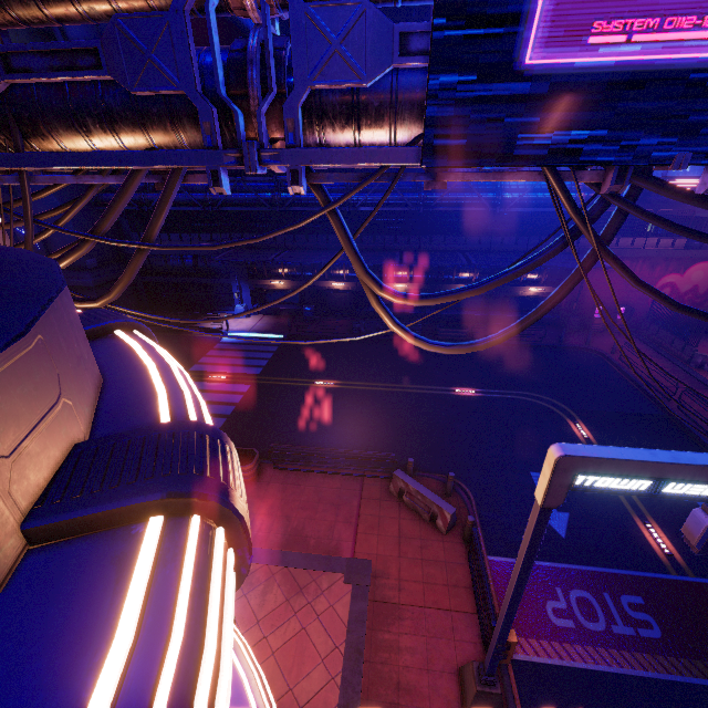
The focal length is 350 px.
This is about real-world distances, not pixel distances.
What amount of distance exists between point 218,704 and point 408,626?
34.1 feet

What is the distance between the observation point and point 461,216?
2527cm

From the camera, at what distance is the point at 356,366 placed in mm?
22469

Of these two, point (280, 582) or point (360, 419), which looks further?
point (360, 419)

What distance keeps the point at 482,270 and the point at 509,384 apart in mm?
10328

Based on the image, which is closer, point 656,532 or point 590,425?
point 656,532

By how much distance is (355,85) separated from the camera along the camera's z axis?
13.4ft

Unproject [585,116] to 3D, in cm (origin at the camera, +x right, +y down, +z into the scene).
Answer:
(247, -253, 378)

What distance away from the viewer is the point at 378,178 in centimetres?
540

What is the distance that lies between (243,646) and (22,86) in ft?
27.8

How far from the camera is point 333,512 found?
12508 mm

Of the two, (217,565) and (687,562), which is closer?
(217,565)

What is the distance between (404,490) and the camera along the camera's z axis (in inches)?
503

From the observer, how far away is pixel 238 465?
74.5 inches

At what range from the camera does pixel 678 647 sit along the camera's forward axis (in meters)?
9.04

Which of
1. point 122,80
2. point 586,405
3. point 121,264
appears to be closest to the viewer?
point 122,80

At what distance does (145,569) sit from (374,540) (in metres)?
11.7

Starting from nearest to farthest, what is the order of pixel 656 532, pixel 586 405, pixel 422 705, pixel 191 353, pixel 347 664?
pixel 422 705 < pixel 347 664 < pixel 656 532 < pixel 586 405 < pixel 191 353

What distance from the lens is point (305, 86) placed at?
4.14 metres

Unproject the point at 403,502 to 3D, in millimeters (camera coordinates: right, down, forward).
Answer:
(1789, 5408, 12867)

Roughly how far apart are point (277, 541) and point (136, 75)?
39.1ft

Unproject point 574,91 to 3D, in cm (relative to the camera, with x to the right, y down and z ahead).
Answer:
(227, -270, 364)

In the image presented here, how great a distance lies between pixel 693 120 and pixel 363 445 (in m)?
14.2
